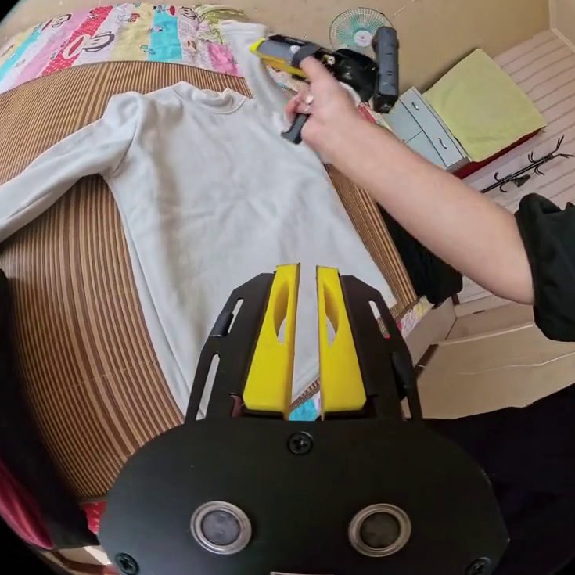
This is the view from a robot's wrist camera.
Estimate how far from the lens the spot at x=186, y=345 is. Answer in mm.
roughly 267 mm

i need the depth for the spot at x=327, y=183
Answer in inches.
roughly 18.7 in

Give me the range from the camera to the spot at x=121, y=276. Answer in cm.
roughly 26.0 cm

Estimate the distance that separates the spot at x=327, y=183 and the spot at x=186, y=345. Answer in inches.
roughly 17.3 in

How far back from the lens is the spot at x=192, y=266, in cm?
roughly 30.9 cm

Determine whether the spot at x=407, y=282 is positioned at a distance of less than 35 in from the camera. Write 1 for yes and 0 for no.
1

